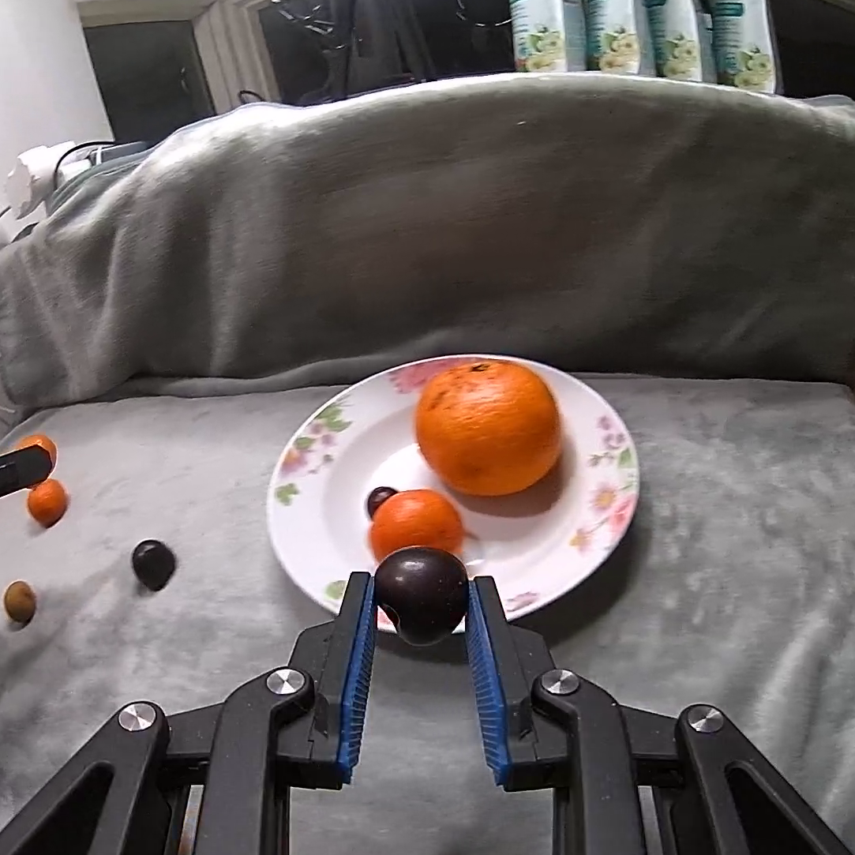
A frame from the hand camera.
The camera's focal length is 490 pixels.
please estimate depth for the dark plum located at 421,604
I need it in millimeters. 111
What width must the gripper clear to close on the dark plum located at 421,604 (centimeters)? 2.2
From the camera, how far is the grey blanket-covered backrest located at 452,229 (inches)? 10.4
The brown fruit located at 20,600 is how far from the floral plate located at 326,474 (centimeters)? 23.1
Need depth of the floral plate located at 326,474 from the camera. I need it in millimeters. 257
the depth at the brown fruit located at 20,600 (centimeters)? 23.4
